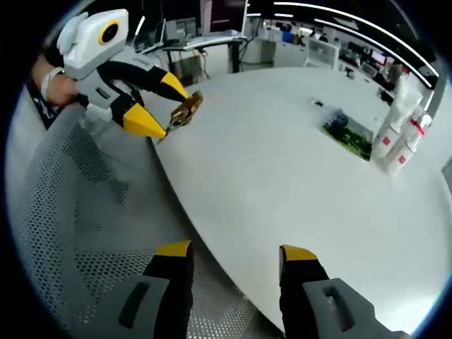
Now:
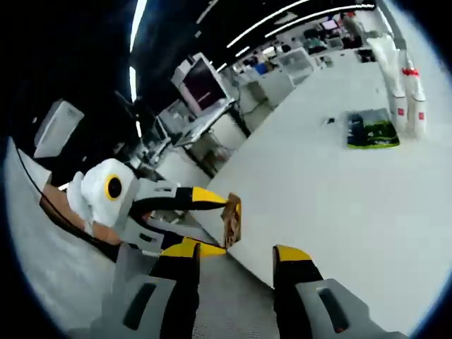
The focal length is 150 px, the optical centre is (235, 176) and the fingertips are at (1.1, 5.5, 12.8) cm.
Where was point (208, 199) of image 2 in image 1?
[174, 86]
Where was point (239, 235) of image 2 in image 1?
[187, 122]
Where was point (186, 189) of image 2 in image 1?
[160, 70]
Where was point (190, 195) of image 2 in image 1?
[161, 76]
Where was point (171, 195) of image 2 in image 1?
[145, 69]
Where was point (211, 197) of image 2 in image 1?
[177, 86]
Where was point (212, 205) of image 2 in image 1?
[173, 94]
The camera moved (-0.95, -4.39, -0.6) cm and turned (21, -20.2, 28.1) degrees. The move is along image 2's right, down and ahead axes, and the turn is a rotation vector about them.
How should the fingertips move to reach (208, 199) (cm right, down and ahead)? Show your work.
Match in image 1: (174, 86)
Lens distortion: too large to triangulate
Depth by eye: about 17.7 cm
Right of the camera = (x - centre x) * depth / focal length = (208 - 235) * 17.7 / 150 = -3.2 cm
Down from the camera = (y - centre y) * depth / focal length = (199 - 176) * 17.7 / 150 = 2.7 cm
Offset = (right, down, depth) - fingertips = (-3.2, 2.7, 17.7) - (1.1, 5.5, 12.8) = (-4.3, -2.8, 4.9) cm
Between the fingers? no
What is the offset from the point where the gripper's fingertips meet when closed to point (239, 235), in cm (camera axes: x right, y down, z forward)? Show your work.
Match in image 1: (187, 122)
Lens distortion: too large to triangulate
Depth by eye: about 13.7 cm
Right of the camera: about 0.4 cm
Down from the camera: about 5.6 cm
Offset = (right, down, depth) - fingertips = (0.4, 5.6, 13.7) - (1.1, 5.5, 12.8) = (-0.7, 0.1, 0.9) cm
Between the fingers? maybe
